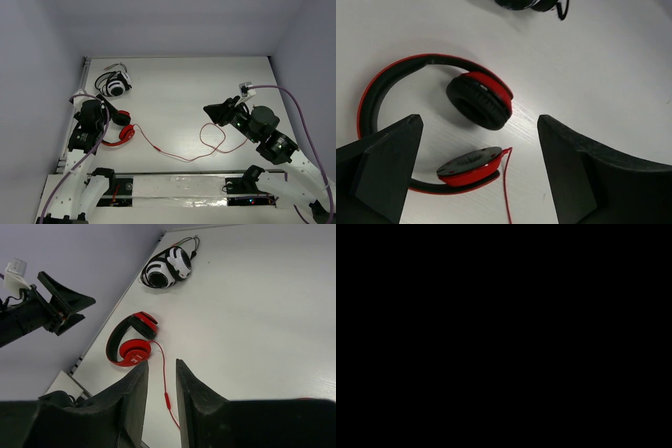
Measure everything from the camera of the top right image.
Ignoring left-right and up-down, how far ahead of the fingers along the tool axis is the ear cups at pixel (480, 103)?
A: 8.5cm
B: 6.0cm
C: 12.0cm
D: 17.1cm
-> A
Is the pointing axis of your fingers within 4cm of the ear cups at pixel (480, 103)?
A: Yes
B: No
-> B
